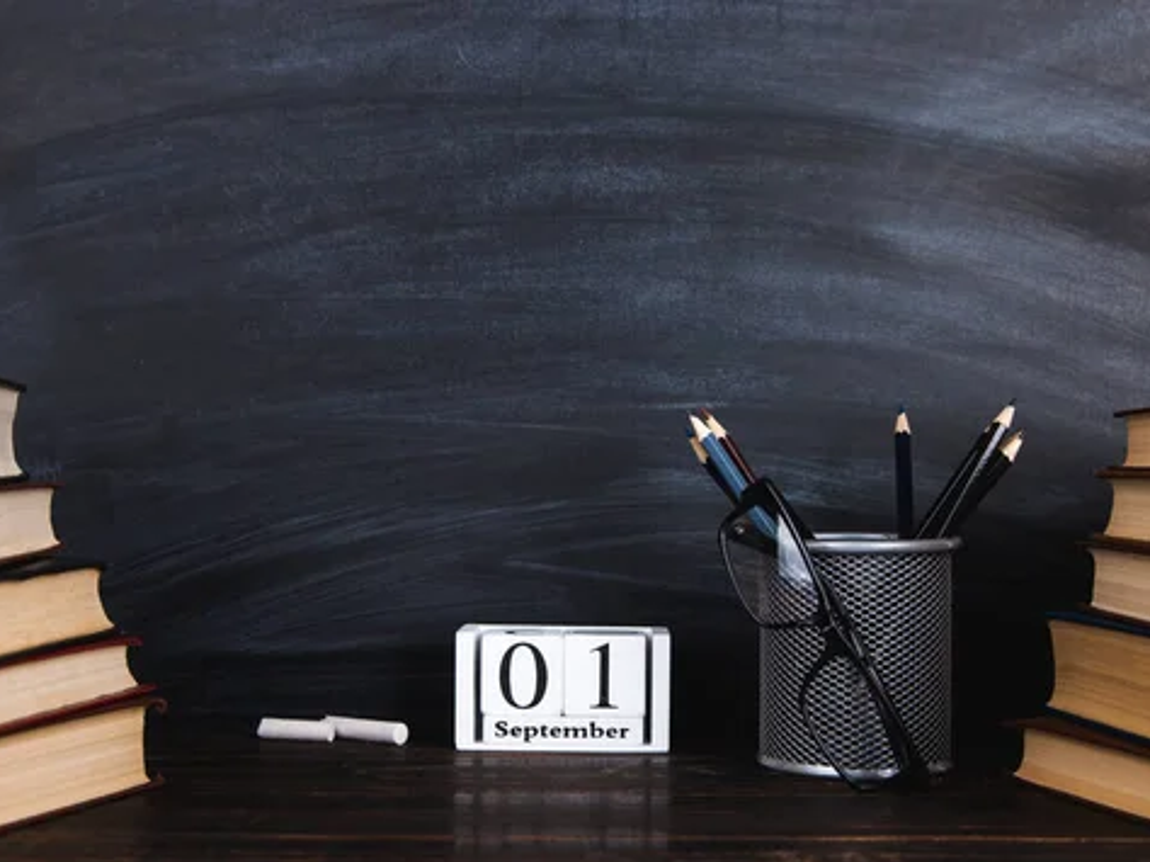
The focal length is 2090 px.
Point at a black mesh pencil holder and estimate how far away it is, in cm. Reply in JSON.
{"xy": [896, 647], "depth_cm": 88.9}
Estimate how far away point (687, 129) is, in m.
1.020
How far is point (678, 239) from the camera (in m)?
1.019
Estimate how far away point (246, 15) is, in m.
1.022
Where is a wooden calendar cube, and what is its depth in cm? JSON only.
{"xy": [564, 688], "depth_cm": 93.8}
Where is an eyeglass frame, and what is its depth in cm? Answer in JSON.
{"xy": [830, 651], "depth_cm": 87.9}
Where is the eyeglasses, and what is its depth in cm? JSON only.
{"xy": [818, 610], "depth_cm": 87.8}
